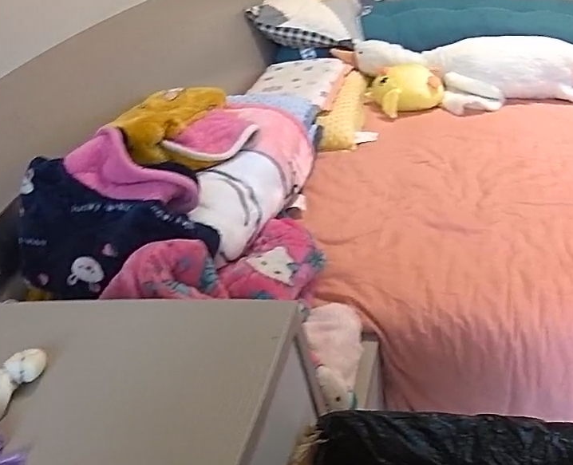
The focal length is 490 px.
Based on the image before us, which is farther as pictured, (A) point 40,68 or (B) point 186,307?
(A) point 40,68

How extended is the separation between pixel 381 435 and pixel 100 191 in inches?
17.74

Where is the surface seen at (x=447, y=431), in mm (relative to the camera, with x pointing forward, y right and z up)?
(362, 137, -152)

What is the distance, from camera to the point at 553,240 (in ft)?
2.65

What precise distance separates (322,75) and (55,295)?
1112 mm

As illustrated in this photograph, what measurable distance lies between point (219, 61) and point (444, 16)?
2.726 ft

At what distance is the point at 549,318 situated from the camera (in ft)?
2.25

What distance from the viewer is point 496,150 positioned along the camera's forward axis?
1.09 meters

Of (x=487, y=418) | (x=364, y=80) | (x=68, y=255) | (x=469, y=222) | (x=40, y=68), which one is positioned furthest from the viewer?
(x=364, y=80)

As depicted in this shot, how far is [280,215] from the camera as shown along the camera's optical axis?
3.074 feet

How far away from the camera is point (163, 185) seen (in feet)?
1.97

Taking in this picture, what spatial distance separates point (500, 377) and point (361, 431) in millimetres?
441

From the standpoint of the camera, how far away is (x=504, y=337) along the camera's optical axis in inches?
27.59

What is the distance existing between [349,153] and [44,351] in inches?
36.38

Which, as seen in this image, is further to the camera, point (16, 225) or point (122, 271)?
point (16, 225)

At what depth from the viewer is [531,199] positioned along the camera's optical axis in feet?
3.00

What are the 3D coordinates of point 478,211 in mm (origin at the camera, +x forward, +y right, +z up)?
(912, 375, 58)

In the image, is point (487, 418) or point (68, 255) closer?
point (487, 418)

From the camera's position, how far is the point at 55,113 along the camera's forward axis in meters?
0.78

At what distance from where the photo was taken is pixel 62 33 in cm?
80.5

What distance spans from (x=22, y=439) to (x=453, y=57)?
144.6 cm

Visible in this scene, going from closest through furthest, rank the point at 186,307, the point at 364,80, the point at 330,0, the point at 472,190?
the point at 186,307, the point at 472,190, the point at 364,80, the point at 330,0

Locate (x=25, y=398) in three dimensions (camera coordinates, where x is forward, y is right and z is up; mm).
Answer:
(360, -225, -136)
